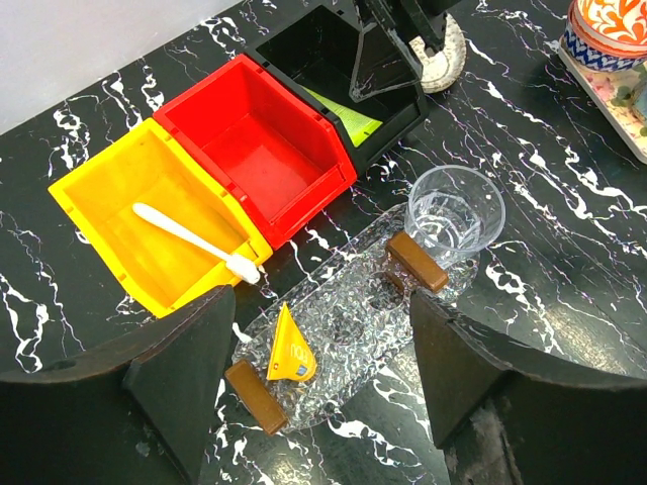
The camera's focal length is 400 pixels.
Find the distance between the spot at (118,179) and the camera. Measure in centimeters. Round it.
The camera is 41 cm from the spot at (118,179).

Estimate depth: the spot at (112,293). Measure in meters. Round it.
The camera is 0.41 m from the spot at (112,293).

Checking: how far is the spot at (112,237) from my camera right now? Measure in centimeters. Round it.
About 40 cm.

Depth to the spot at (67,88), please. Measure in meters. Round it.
The camera is 0.50 m from the spot at (67,88).

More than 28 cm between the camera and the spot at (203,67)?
Yes

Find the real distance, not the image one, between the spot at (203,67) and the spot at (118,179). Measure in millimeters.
I get 207 mm.

